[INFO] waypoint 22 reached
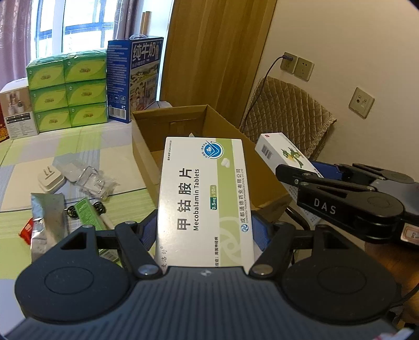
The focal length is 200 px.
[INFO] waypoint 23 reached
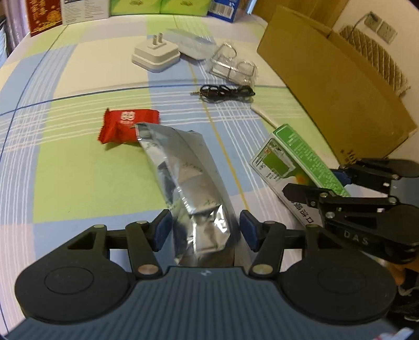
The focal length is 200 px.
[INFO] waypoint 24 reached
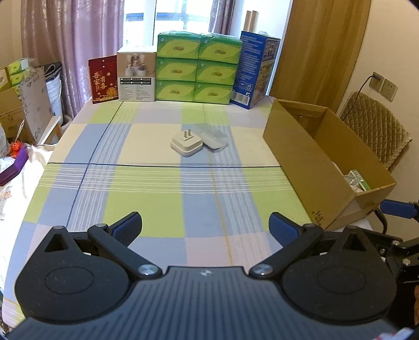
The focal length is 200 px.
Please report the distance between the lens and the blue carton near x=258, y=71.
58.6 centimeters

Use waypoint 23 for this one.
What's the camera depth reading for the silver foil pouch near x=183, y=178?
11.9 centimeters

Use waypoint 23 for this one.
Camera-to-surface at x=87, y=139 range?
18.8 centimeters

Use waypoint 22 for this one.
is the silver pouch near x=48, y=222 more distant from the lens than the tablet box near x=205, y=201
Yes

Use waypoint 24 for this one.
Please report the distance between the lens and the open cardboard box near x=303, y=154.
38.1 centimeters

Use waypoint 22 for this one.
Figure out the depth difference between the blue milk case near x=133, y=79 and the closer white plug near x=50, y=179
20.0 centimeters

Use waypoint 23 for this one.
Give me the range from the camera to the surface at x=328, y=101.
25.4 centimeters

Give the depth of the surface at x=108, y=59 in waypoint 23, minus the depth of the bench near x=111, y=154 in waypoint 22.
-23.2 centimeters

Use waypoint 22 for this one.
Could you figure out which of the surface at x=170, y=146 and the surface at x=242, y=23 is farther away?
The surface at x=242, y=23

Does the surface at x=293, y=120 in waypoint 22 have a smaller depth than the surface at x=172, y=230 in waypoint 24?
No

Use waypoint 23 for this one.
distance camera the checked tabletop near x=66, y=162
16.9 centimeters

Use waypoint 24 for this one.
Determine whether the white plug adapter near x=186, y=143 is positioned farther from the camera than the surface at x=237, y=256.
Yes

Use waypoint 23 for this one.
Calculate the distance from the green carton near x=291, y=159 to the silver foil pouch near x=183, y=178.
10.8 centimeters

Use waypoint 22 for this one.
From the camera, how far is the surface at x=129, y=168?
46.9 centimeters

